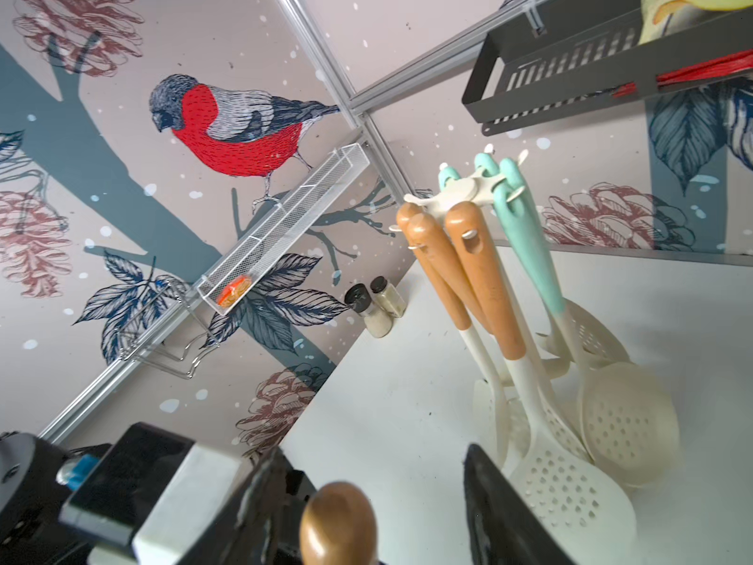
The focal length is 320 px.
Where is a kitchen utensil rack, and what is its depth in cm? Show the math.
Pixel: (256, 252)
Edge pixels: (207, 303), (359, 143)
Apparent span = √((359 - 207)² + (303 - 143)²) = 221 px
True span ≈ 46.2 cm
Depth = focal length · true span / apparent span = 320 · 46.2 / 221 = 66.9 cm
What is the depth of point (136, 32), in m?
0.56
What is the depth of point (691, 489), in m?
0.35
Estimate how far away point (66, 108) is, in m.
0.53
